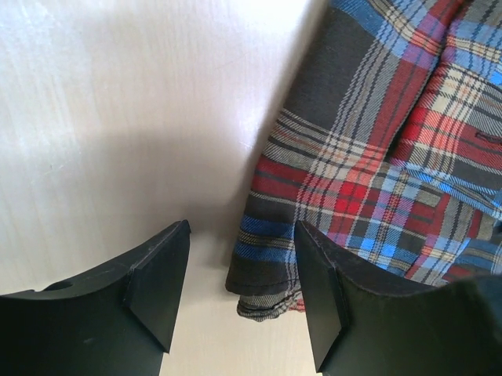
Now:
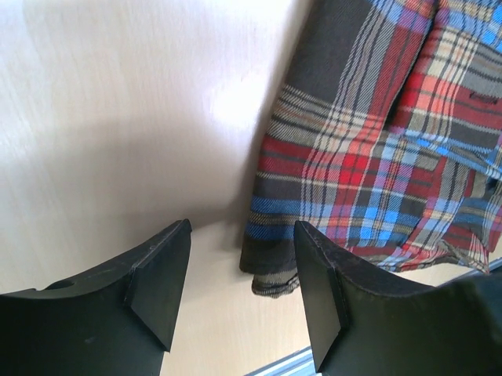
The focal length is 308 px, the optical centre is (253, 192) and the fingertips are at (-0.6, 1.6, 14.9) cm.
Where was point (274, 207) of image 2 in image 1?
[265, 229]
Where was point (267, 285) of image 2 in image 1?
[252, 307]
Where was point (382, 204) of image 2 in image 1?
[379, 236]
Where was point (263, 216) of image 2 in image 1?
[253, 236]
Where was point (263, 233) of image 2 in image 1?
[250, 253]
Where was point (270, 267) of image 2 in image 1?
[256, 289]
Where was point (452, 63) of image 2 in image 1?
[457, 100]
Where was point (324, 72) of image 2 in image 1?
[322, 99]
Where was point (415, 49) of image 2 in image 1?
[420, 84]
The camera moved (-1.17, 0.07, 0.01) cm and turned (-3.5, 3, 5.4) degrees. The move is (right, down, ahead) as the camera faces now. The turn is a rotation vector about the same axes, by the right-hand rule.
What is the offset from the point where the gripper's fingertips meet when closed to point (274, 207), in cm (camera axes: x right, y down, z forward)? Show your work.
Match in image 1: (265, 229)
Lens distortion: small
With the camera's turn undone = (265, 229) rotated by (3.5, -3, -5.4) degrees = (251, 210)
Parallax in x = 251 - 274 = -23 px
Pixels from centre = 251 - 253 = -2 px
Depth = (focal length · move right - pixels from centre · move ahead) / parallax = (308 · (-1.17) - (-2) · 0.01) / (-23) = (-360.36 - (-0.02)) / (-23) = -360.34 / (-23) = 15.7 cm
Right of the camera = (x - centre x) · depth / focal length = (274 - 253) · 15.7 / 308 = 1.1 cm
Down from the camera = (y - centre y) · depth / focal length = (207 - 192) · 15.7 / 308 = 0.8 cm
From the fingertips = (right, down, depth) - fingertips = (1.1, 0.8, 15.7) - (-0.6, 1.6, 14.9) = (1.7, -0.8, 0.8) cm
Would closing now pinch that exact spot? maybe
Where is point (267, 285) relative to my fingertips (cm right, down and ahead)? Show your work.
Match in image 1: (252, 307)
Lens distortion: small
With the camera's turn undone = (252, 307) rotated by (3.5, -3, -5.4) degrees = (246, 286)
Parallax in x = 246 - 267 = -21 px
Pixels from centre = 246 - 253 = -7 px
Depth = (focal length · move right - pixels from centre · move ahead) / parallax = (308 · (-1.17) - (-7) · 0.01) / (-21) = (-360.36 - (-0.07)) / (-21) = -360.29 / (-21) = 17.2 cm
Right of the camera = (x - centre x) · depth / focal length = (267 - 253) · 17.2 / 308 = 0.8 cm
Down from the camera = (y - centre y) · depth / focal length = (285 - 192) · 17.2 / 308 = 5.2 cm
From the fingertips = (right, down, depth) - fingertips = (0.8, 5.2, 17.2) - (-0.6, 1.6, 14.9) = (1.4, 3.6, 2.3) cm
Would closing now pinch that exact spot? no
